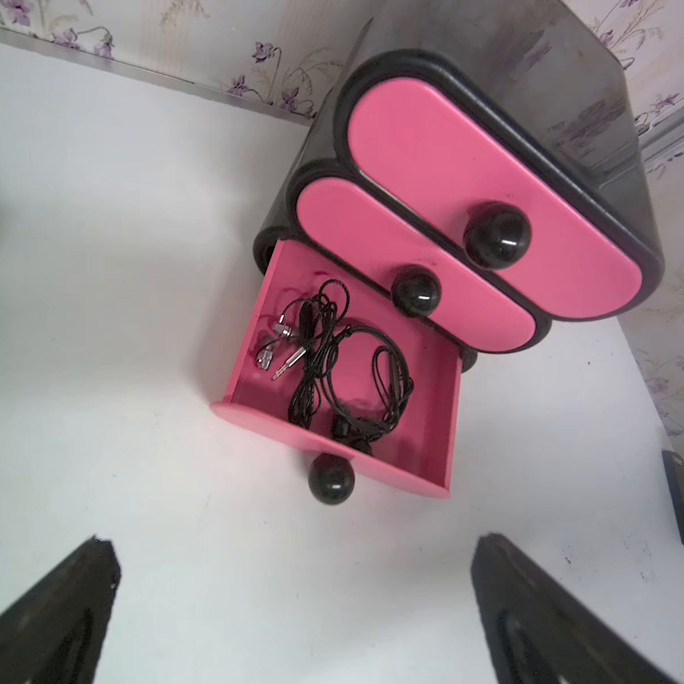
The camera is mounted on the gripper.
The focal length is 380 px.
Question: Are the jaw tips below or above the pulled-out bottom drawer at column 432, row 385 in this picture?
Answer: The jaw tips appear below the pulled-out bottom drawer at column 432, row 385 in the picture.

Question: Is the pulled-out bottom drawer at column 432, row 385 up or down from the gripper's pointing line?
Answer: Move down.

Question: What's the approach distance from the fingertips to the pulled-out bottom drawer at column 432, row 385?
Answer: 212 mm more.

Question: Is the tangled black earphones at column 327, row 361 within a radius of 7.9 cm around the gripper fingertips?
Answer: no

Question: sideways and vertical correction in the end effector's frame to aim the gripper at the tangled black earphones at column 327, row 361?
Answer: Move the gripper 21 mm to the right and 51 mm down.

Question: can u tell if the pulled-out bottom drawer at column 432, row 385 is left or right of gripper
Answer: The answer is right.

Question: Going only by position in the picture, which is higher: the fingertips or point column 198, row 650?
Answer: In the picture, the fingertips appear higher than point column 198, row 650.

